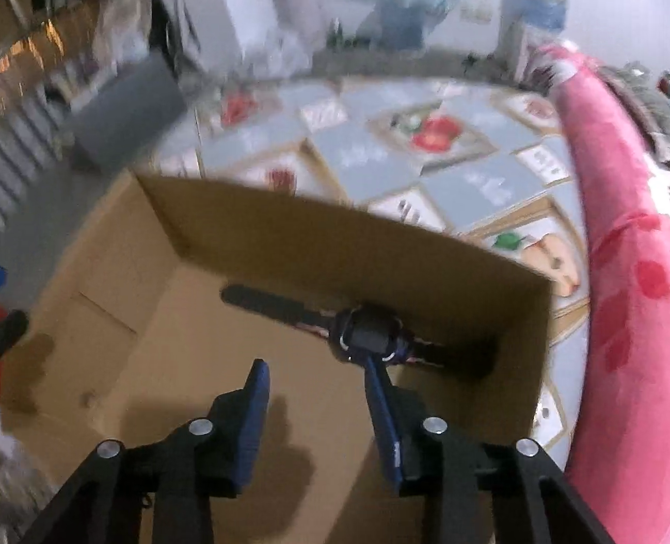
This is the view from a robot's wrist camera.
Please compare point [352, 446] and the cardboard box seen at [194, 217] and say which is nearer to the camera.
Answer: point [352, 446]
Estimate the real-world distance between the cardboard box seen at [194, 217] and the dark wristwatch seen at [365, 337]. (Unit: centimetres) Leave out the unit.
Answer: 16.5
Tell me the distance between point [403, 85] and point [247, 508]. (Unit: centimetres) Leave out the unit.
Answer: 55.1
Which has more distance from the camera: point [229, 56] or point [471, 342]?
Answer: point [229, 56]
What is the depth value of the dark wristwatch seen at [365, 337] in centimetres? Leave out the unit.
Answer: 22.6
